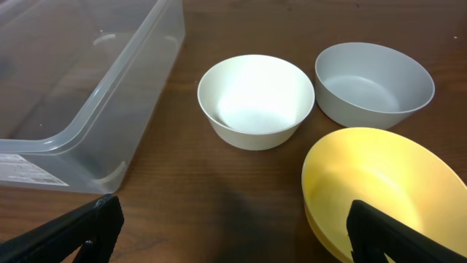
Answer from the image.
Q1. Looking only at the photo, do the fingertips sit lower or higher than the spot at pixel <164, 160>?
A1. Lower.

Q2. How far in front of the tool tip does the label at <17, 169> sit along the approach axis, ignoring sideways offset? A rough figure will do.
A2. 8cm.

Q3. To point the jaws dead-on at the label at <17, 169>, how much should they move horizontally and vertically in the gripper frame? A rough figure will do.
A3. Left by 17cm; down by 4cm.

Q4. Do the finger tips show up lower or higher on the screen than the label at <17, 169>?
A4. Lower.

